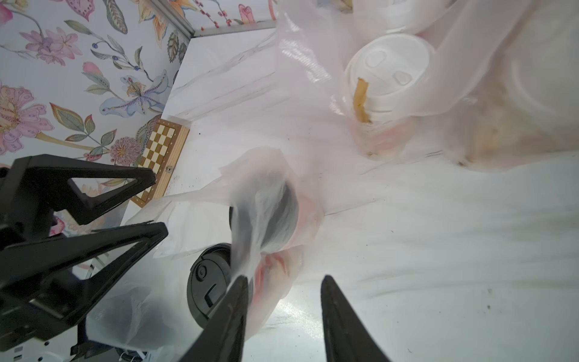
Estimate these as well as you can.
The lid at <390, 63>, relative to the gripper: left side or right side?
right
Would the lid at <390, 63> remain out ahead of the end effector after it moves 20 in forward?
no
